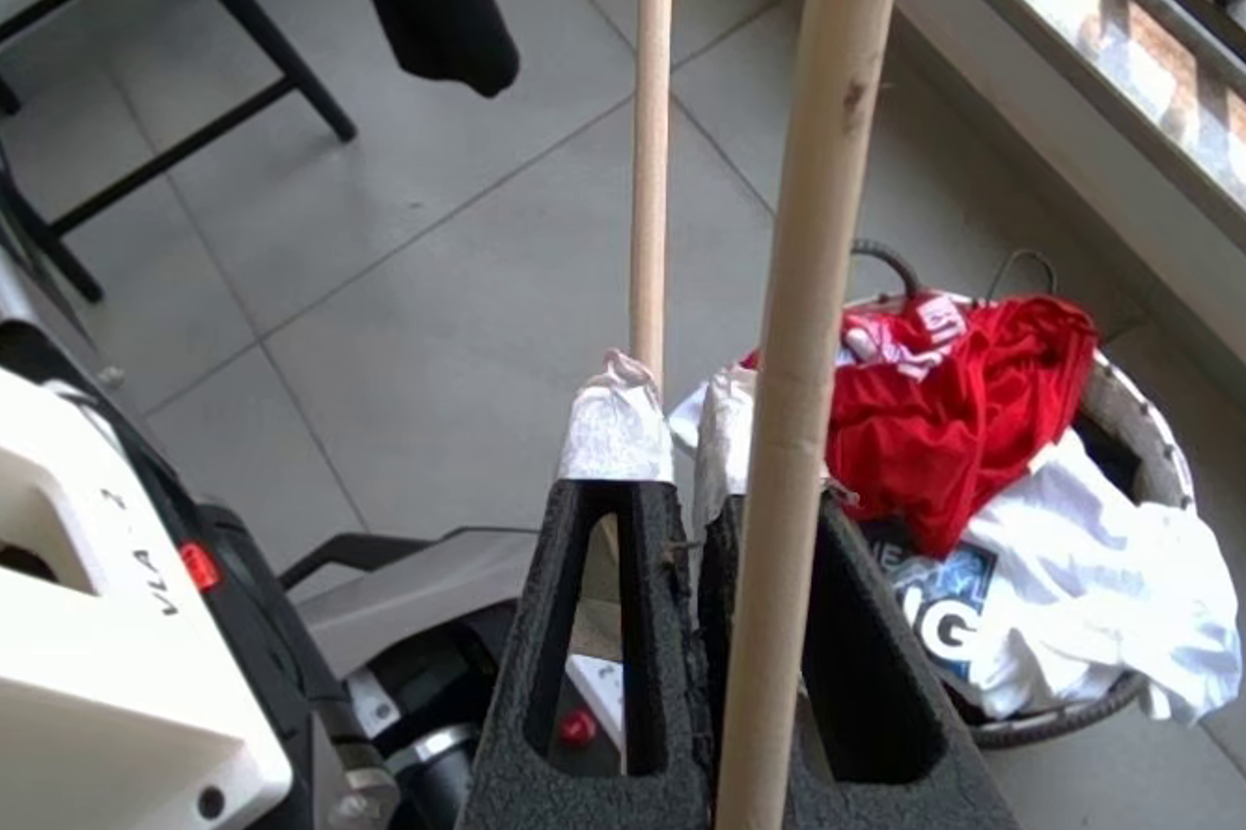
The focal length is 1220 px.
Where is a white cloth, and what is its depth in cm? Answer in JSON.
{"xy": [1107, 599], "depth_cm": 85.2}
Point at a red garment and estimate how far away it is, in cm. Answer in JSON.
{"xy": [941, 431], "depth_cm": 85.2}
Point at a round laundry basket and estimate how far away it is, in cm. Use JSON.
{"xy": [1116, 413], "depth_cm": 93.8}
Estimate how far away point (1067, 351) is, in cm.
92.5
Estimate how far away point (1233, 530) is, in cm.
118.6
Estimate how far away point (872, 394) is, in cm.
86.4
